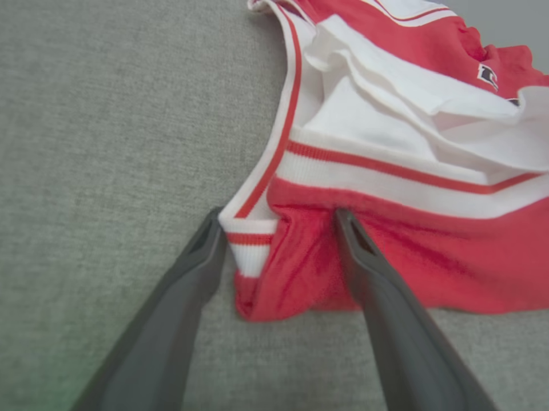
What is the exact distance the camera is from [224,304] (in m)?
0.09

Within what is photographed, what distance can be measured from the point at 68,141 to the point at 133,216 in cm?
3.6

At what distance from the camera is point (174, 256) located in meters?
0.09

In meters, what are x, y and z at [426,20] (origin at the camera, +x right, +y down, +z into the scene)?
(0.123, -0.151, 0.212)

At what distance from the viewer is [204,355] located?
8.1 cm

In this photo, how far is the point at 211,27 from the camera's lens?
14.5cm

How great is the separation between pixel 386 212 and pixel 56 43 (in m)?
0.15

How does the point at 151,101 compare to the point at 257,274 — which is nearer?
the point at 257,274

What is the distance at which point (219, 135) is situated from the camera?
114 millimetres

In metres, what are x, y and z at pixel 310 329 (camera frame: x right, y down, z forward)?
(0.012, 0.040, 0.091)

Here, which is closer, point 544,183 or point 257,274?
point 257,274

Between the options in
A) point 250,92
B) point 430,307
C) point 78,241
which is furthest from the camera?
point 250,92

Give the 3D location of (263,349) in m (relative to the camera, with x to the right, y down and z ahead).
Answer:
(-0.003, 0.043, 0.085)

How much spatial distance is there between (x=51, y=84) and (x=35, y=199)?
0.05 m

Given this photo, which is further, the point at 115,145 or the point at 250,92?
the point at 250,92

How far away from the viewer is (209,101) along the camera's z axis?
4.74 inches

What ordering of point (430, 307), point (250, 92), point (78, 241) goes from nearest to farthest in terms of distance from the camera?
point (78, 241), point (430, 307), point (250, 92)

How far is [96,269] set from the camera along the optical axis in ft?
0.27

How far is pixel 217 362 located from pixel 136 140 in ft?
0.26

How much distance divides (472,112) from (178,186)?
0.403 feet

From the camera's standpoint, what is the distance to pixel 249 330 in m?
0.09

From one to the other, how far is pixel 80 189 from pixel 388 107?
11.3 centimetres

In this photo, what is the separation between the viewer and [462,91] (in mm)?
123
